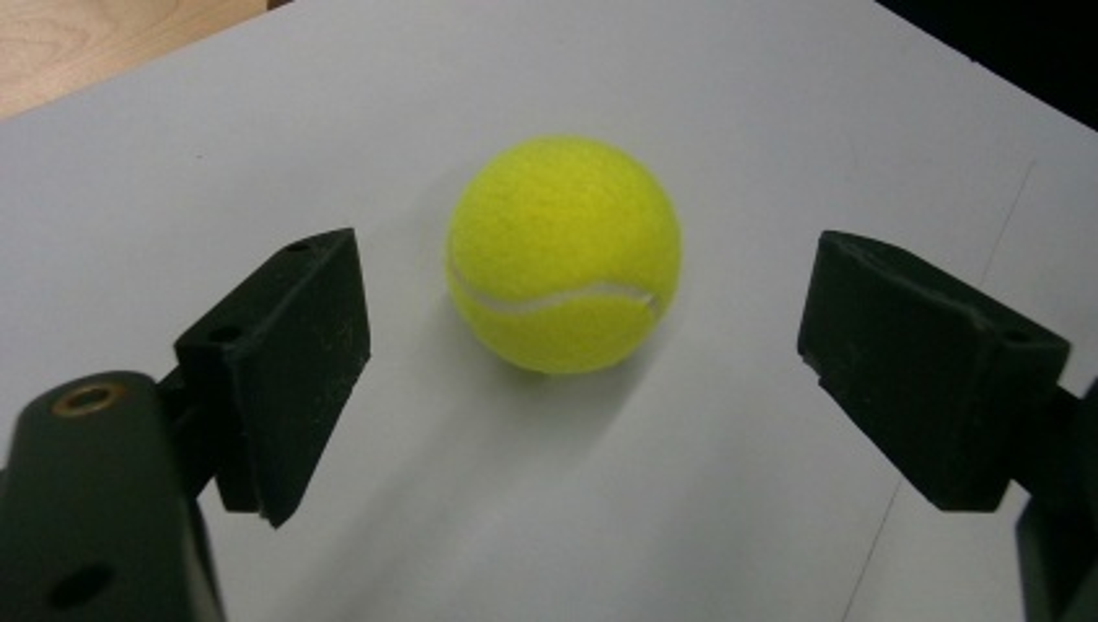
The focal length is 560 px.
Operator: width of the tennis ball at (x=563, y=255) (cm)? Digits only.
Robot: 6.1
